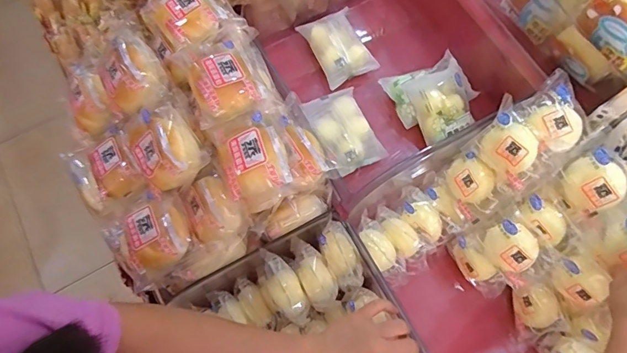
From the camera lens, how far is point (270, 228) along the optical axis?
0.572m

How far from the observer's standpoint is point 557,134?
49.1 centimetres

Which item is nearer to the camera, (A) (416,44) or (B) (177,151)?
(B) (177,151)

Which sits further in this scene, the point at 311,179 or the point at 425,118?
the point at 425,118

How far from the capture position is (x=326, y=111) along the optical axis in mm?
672

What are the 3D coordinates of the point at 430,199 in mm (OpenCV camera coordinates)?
(153, 30, 579)

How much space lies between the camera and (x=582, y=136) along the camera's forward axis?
0.490 metres

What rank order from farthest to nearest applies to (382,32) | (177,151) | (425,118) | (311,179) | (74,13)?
(382,32) > (74,13) > (425,118) > (311,179) > (177,151)

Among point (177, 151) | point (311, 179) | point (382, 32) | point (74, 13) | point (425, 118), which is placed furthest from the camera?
point (382, 32)

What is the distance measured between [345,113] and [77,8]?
482 mm

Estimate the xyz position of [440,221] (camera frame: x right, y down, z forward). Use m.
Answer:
(0.165, 0.058, 0.574)

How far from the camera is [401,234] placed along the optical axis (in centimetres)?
56.9

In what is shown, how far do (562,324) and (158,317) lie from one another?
464 millimetres

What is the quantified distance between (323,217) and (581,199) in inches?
11.81

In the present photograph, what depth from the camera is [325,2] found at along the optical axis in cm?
74.9

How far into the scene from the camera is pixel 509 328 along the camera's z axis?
59.0 centimetres

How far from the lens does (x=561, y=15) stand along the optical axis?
556mm

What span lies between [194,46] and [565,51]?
1.515 feet

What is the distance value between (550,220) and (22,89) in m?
1.955

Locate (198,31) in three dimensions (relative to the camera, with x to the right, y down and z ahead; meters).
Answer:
(-0.146, -0.185, 0.560)

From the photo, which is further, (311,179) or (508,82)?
(508,82)

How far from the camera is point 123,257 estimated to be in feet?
1.879

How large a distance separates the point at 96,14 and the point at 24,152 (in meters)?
1.147
